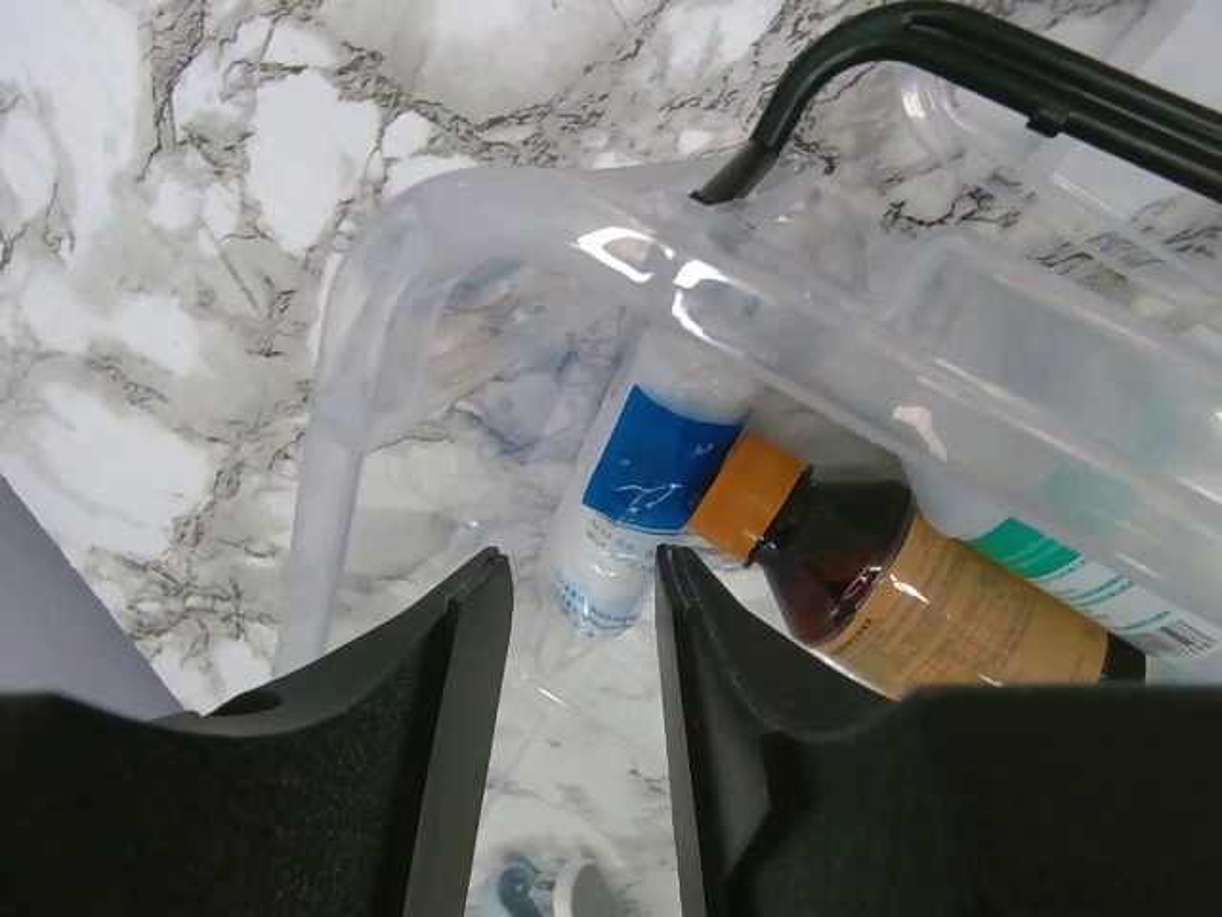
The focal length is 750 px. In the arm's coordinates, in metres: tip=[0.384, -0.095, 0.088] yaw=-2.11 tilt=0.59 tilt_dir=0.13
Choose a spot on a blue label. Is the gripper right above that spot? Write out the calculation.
Blue label: pixel (640, 480)
Where the gripper would land: (641, 492)
Gap right in the image ~ 0.000 m
Gap up in the image ~ 0.004 m
Image right, in the arm's axes = (cos(yaw), sin(yaw)) = (cos(-2.11), sin(-2.11)) = (-0.513, -0.858)
Image up, in the arm's axes = (-sin(yaw), cos(yaw)) = (0.858, -0.513)
Move = gap right * image right + gap up * image up = 0.000 * (-0.513, -0.858) + 0.004 * (0.858, -0.513) = (0.003, -0.002) m
New position = tip + move = (0.384, -0.095) + (0.003, -0.002) = (0.387, -0.097) m
Length of the move = sqrt(0.003**2 + (-0.002)**2) = 0.004 m
Lined up (within 0.02 m)? 0.004 < 0.02, so yes
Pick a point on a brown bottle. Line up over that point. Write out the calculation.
Brown bottle: pixel (917, 595)
Where the gripper would land: (641, 492)
Gap right in the image ~ 0.064 m
Gap up in the image ~ -0.011 m
Image right, in the arm's axes = (cos(yaw), sin(yaw)) = (cos(-2.11), sin(-2.11)) = (-0.513, -0.858)
Image up, in the arm's axes = (-sin(yaw), cos(yaw)) = (0.858, -0.513)
Move = gap right * image right + gap up * image up = 0.064 * (-0.513, -0.858) + (-0.011) * (0.858, -0.513) = (-0.042, -0.049) m
New position = tip + move = (0.384, -0.095) + (-0.042, -0.049) = (0.342, -0.144) m
Length of the move = sqrt((-0.042)**2 + (-0.049)**2) = 0.065 m
Lined up already (within 0.02 m)? 0.065 >= 0.02, so no
